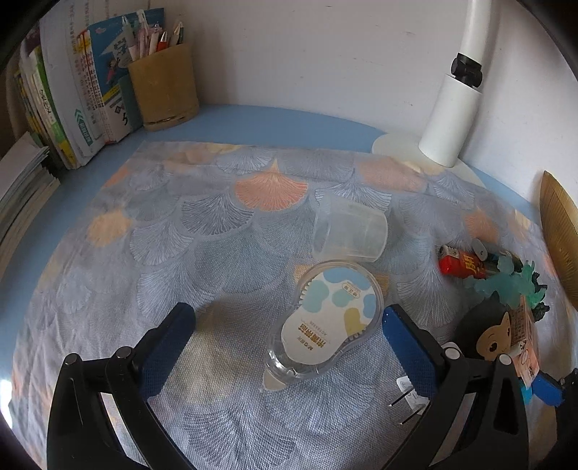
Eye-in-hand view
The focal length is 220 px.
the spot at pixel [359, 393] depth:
9.0 cm
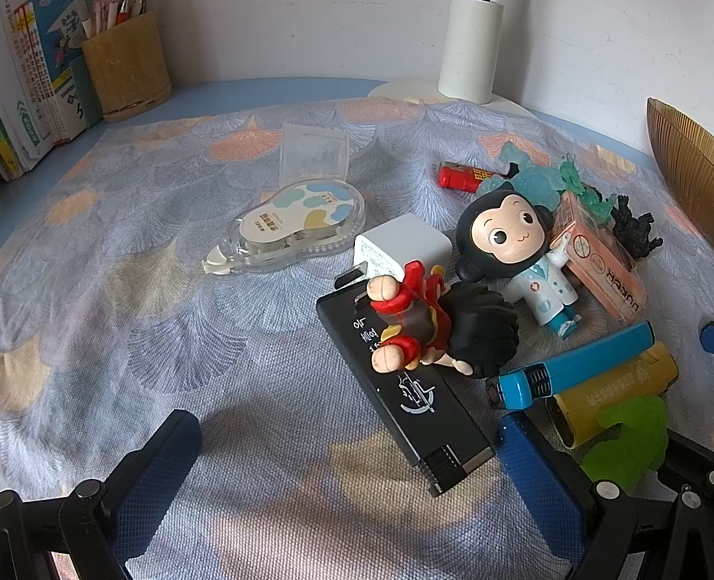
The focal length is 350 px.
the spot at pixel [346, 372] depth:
12.9 cm
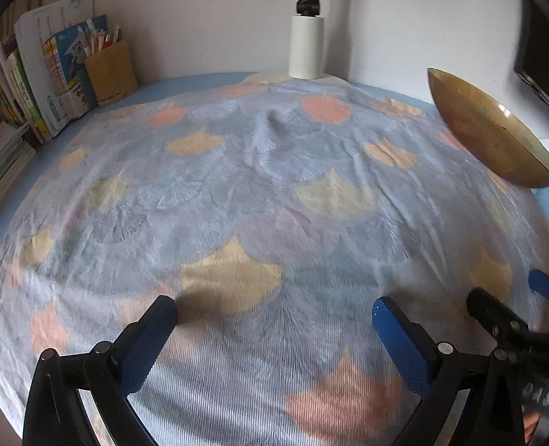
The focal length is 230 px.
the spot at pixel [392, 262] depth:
14.6 cm
